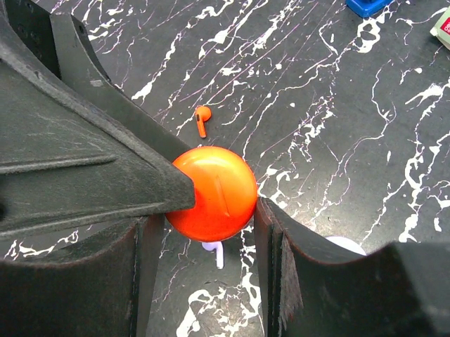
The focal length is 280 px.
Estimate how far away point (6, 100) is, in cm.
9.1
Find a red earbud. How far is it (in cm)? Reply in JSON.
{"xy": [202, 111], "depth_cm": 28.5}
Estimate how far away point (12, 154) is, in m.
0.094
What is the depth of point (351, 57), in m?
0.285
